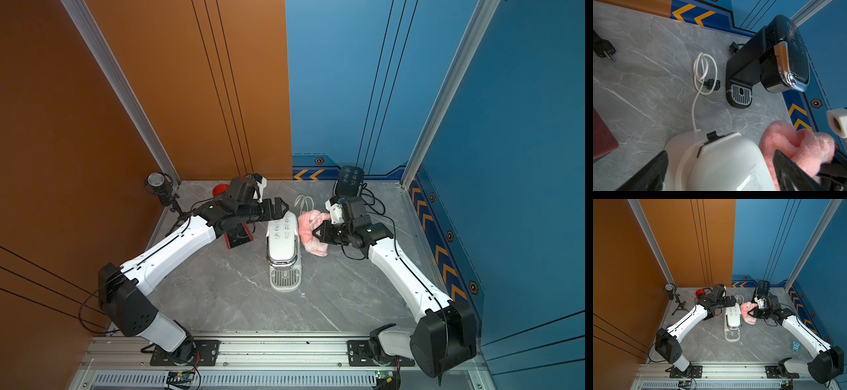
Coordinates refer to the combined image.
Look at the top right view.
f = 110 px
Looking down the gripper's axis, the fingertips are behind the black coffee machine near (767, 66) by 0.226 m.
The lateral offset of the black coffee machine near (767, 66) from the gripper fingertips is 0.123 m to the right.
To face the black coffee machine near (767, 66) head-on, the arm should shift in its camera frame up.
